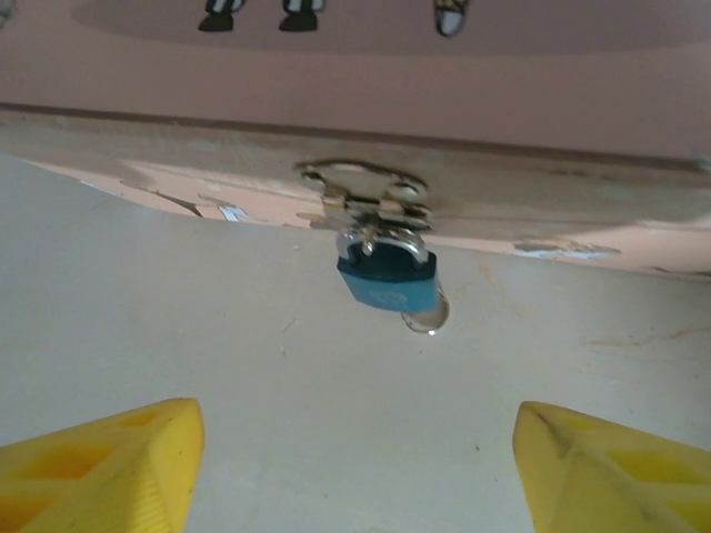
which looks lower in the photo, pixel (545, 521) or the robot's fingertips Pixel (545, 521).
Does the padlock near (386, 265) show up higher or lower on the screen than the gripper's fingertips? Higher.
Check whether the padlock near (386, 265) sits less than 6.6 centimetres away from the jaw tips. Yes.
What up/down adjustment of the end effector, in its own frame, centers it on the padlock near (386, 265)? 2.5 centimetres up.
